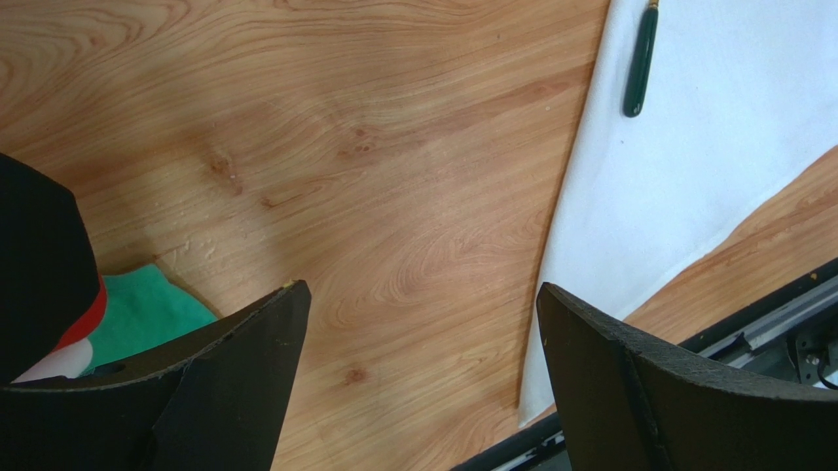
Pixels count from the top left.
Compute the distance along the gripper's forward axis from the finger tips to the cloth at x=676, y=169. (in m)
0.205 metres.
In the left-right direction, how far is the cloth at x=676, y=169 from the fingers, in m?
0.219 metres right.
